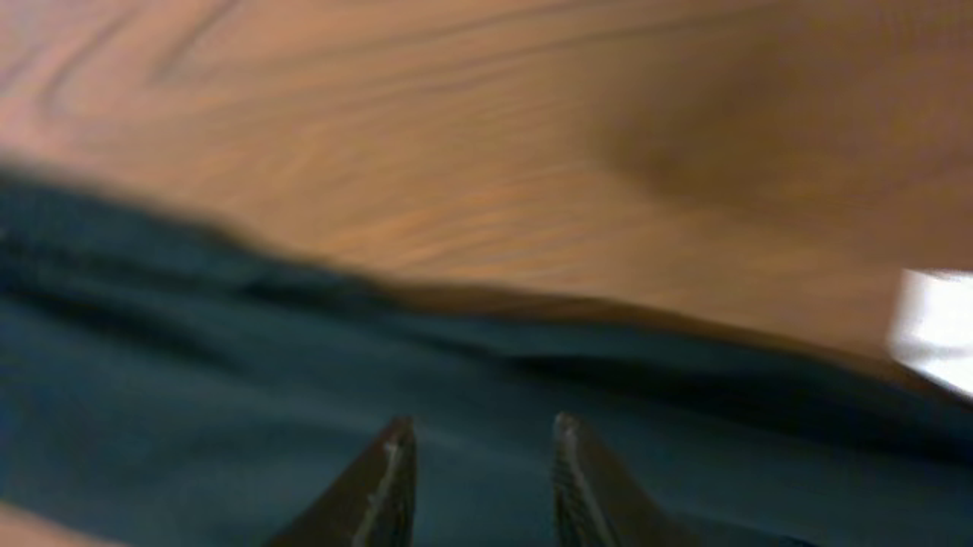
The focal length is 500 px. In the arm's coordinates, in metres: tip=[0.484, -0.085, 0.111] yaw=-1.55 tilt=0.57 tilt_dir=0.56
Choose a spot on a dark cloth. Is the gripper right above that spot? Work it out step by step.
Dark cloth: at (210, 363)
Where the gripper would land: (571, 371)
Gap right in the picture ~ -0.197 m
Gap up in the picture ~ -0.007 m
Picture right, in the arm's axes = (cos(yaw), sin(yaw)) = (cos(-1.55), sin(-1.55)) = (0.021, -1.000)
Picture up, in the arm's axes = (-sin(yaw), cos(yaw)) = (1.000, 0.021)
Move = gap right * picture right + gap up * picture up = -0.197 * (0.021, -1.000) + (-0.007) * (1.000, 0.021) = (-0.011, 0.197) m
Target = tip + move = (0.484, -0.085) + (-0.011, 0.197) = (0.473, 0.112) m
Length of the move = sqrt((-0.011)**2 + 0.197**2) = 0.197 m
Lined up (within 0.02 m)? 0.197 >= 0.02, so no
